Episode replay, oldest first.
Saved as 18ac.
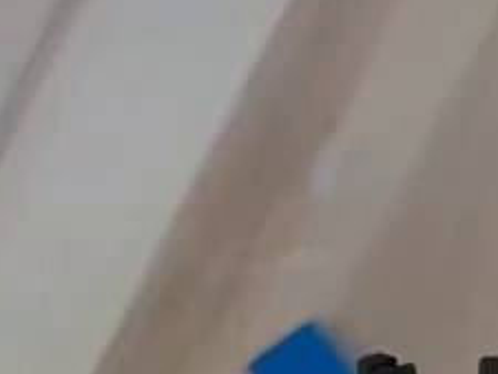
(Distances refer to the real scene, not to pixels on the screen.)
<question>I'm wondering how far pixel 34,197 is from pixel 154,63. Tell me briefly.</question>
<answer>~43 mm</answer>
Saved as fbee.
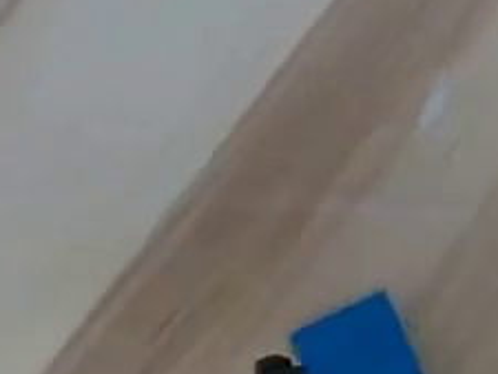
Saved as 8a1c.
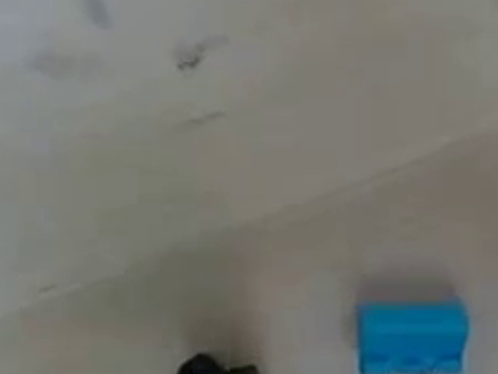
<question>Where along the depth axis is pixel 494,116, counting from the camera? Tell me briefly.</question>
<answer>About 95 mm.</answer>
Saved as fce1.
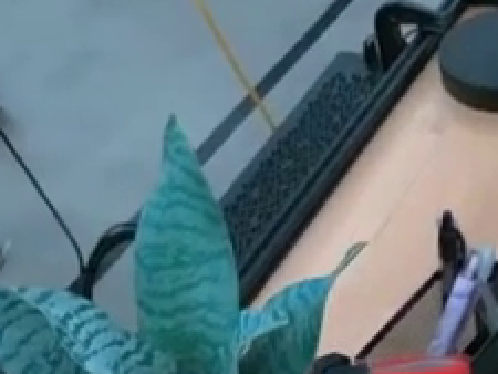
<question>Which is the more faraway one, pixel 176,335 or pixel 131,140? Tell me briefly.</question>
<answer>Pixel 131,140, I'd say.</answer>
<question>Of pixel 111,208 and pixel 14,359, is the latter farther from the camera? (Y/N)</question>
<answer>N</answer>
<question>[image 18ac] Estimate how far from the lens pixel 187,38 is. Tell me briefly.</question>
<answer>About 184 mm.</answer>
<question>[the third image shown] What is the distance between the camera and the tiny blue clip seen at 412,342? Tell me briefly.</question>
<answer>Roughly 99 mm from the viewpoint.</answer>
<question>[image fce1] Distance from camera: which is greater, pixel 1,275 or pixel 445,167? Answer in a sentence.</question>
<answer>Pixel 1,275 is further.</answer>
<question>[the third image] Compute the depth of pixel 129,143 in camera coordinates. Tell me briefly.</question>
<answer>101 mm or so.</answer>
